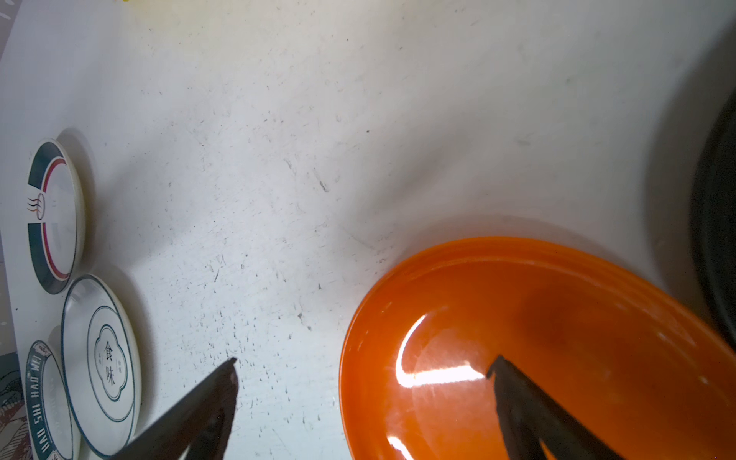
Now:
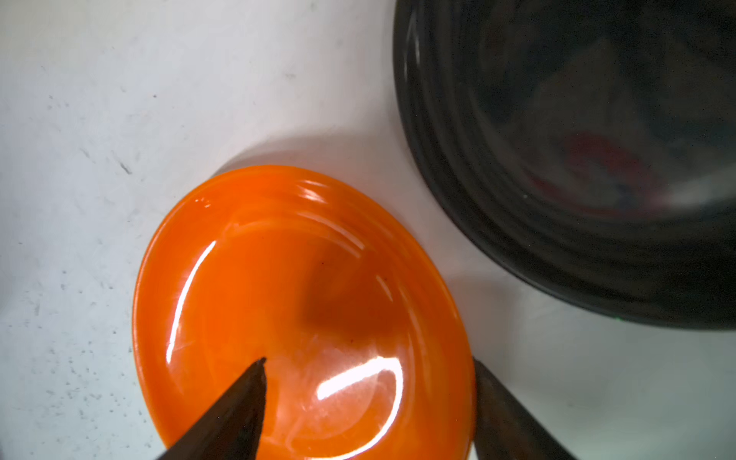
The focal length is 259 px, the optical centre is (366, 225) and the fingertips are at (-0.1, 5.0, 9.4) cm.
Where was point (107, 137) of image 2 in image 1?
[313, 156]
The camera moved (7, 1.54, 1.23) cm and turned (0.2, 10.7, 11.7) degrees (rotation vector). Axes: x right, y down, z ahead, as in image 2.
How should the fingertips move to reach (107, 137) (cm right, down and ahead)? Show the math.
In image 1: (313, 156)
Lens distortion: small
With the camera's turn undone = (313, 156) rotated by (-0.2, -10.7, -11.7) degrees = (246, 171)
Parallax in x = 246 - 107 = 139 px
Pixels from centre = 246 - 366 = -120 px
Depth = (focal length × move right - pixels from centre × move ahead) / parallax = (259 × 7 - (-120) × 1.23) / 139 = (1813 - (-147.6)) / 139 = 1960.6 / 139 = 14.1 cm
Right of the camera ≈ -14.2 cm
Down from the camera ≈ -4.5 cm
From the fingertips = (right, down, depth) - fingertips = (-14.2, -4.5, 14.1) - (-0.1, 5.0, 9.4) = (-14.1, -9.5, 4.7) cm
Between the fingers? no
